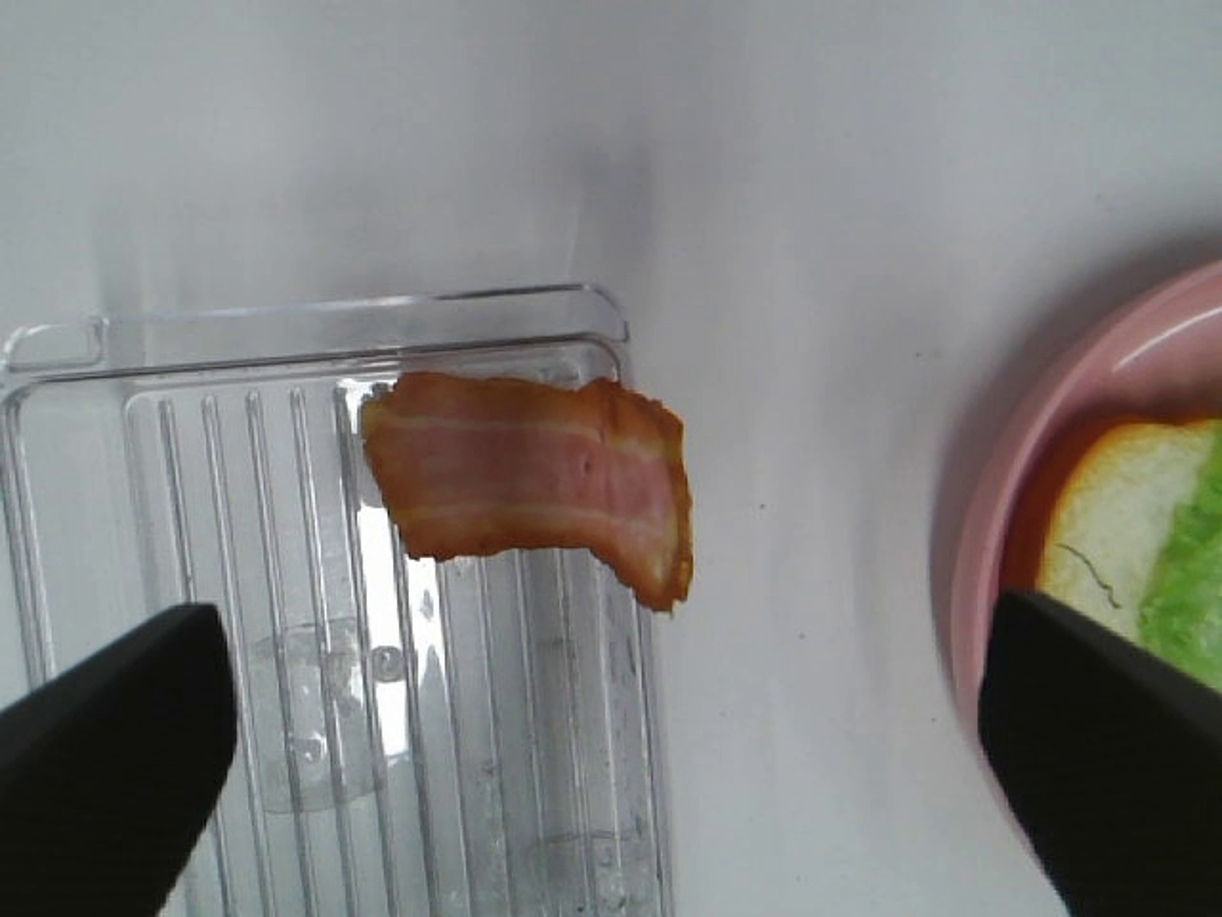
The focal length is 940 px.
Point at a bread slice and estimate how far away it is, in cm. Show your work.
Position in the image: (1110, 520)
Opposite edges: (1063, 487), (1170, 528)
Apparent span = √((1170 − 1063)² + (528 − 487)²) = 115 px
Actual span ≈ 3.1 cm
Depth = focal length × actual span / apparent span = 940 × 3.1 / 115 = 25.3 cm
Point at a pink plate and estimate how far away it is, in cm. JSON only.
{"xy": [1152, 358], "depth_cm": 26.6}
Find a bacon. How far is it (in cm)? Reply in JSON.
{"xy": [489, 467], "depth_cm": 25.0}
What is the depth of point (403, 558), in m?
0.256
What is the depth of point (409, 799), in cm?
26.1
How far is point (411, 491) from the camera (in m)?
0.245
